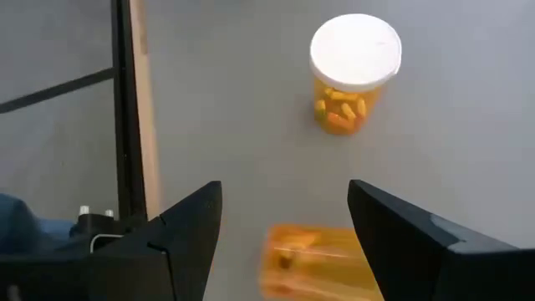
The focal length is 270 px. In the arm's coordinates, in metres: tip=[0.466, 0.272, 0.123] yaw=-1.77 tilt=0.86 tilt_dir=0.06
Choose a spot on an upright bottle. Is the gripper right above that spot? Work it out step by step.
Upright bottle: at (353, 67)
Going straight down, the gripper lands at: (312, 226)
Gap right in the picture ~ 0.033 m
Gap up in the picture ~ 0.059 m
Picture right, in the arm's axes = (cos(yaw), sin(yaw)) = (cos(-1.77), sin(-1.77)) = (-0.198, -0.980)
Picture up, in the arm's axes = (-sin(yaw), cos(yaw)) = (0.980, -0.198)
Move = gap right * picture right + gap up * picture up = 0.033 * (-0.198, -0.980) + 0.059 * (0.980, -0.198) = (0.051, -0.044) m
Target = tip + move = (0.466, 0.272) + (0.051, -0.044) = (0.517, 0.228) m
Distance to move = sqrt(0.051**2 + (-0.044)**2) = 0.067 m
Lined up (within 0.02 m)? 0.067 >= 0.02, so no
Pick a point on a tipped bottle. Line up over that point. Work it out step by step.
Tipped bottle: at (313, 263)
Going straight down, the gripper lands at: (312, 226)
Gap right in the picture ~ 0.003 m
Gap up in the picture ~ -0.023 m
Picture right, in the arm's axes = (cos(yaw), sin(yaw)) = (cos(-1.77), sin(-1.77)) = (-0.198, -0.980)
Picture up, in the arm's axes = (-sin(yaw), cos(yaw)) = (0.980, -0.198)
Move = gap right * picture right + gap up * picture up = 0.003 * (-0.198, -0.980) + (-0.023) * (0.980, -0.198) = (-0.023, 0.002) m
Target = tip + move = (0.466, 0.272) + (-0.023, 0.002) = (0.443, 0.274) m
Distance to move = sqrt((-0.023)**2 + 0.002**2) = 0.023 m
Lined up before moving (within 0.02 m)? 0.023 >= 0.02, so no
